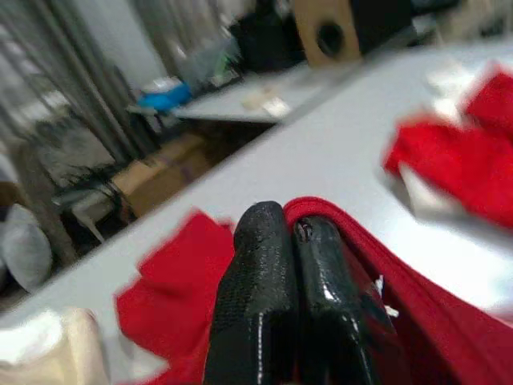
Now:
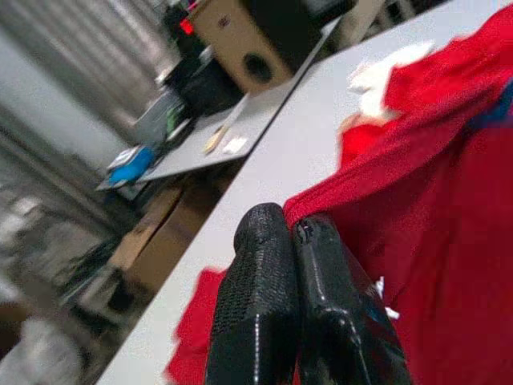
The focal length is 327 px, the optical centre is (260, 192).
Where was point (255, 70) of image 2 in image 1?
[327, 40]
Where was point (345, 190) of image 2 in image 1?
moved
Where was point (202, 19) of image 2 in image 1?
out of view
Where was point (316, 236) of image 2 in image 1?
on the gripper
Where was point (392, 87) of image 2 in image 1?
[481, 91]
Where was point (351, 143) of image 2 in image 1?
[408, 137]
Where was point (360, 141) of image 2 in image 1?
[420, 137]
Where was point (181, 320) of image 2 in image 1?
[151, 255]
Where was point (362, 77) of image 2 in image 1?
[443, 77]
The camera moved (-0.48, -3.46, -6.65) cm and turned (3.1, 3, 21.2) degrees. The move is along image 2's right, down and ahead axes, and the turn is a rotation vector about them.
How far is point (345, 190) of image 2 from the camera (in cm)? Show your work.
Match in image 1: it moved, so can't triangulate
Depth by eye ≈ 8.9 cm
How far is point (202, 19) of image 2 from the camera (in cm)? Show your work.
Match in image 1: out of view, so can't triangulate
Depth by eye ≈ 100.2 cm
